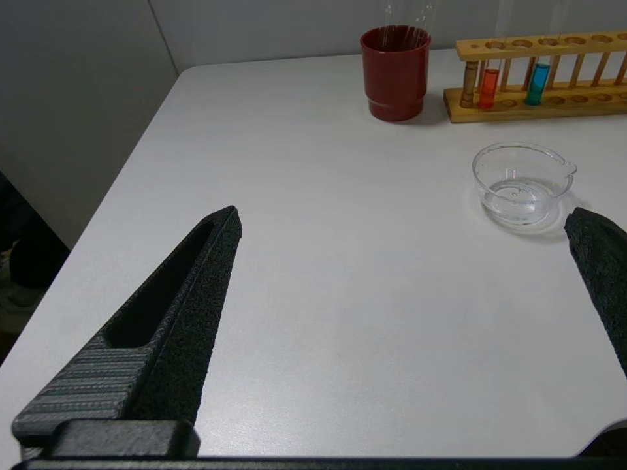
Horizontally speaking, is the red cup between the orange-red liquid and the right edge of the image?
no
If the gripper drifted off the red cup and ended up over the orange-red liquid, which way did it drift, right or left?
right
